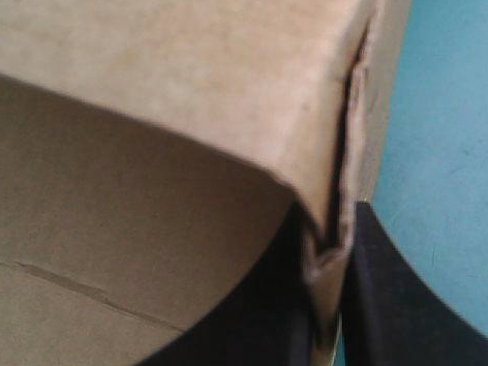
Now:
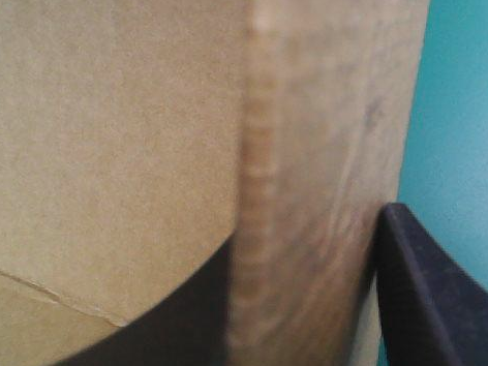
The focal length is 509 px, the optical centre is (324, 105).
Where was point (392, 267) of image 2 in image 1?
on the gripper
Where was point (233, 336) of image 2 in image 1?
on the gripper
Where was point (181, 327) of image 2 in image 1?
on the gripper
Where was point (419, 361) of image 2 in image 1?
on the gripper
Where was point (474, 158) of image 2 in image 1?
out of view
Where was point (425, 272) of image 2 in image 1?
on the gripper
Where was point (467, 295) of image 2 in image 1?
on the gripper
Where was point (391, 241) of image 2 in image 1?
on the gripper
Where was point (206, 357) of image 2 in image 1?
on the gripper
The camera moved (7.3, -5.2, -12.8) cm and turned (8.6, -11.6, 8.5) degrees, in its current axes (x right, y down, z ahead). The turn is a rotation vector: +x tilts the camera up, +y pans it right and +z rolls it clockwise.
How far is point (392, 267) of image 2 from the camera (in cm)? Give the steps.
Same point in image 1: it moves with the camera, so can't triangulate
Estimated depth ≈ 10.1 cm
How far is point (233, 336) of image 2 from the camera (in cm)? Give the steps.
Same point in image 1: it moves with the camera, so can't triangulate
Estimated depth ≈ 6.8 cm
